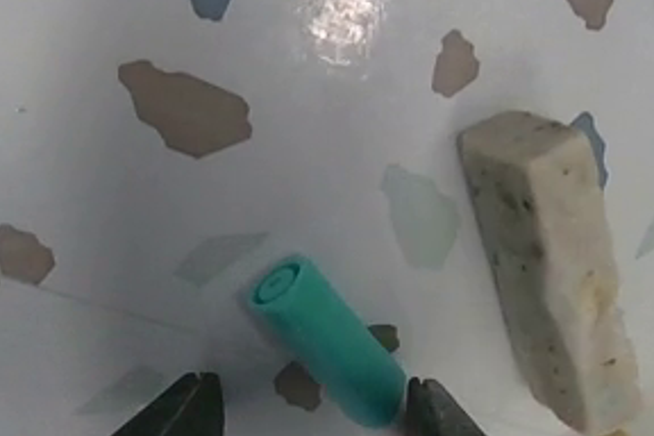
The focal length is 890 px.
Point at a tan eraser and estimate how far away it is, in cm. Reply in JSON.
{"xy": [530, 164], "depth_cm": 12.8}
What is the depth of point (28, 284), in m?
0.136
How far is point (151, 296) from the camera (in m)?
0.142
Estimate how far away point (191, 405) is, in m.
0.123
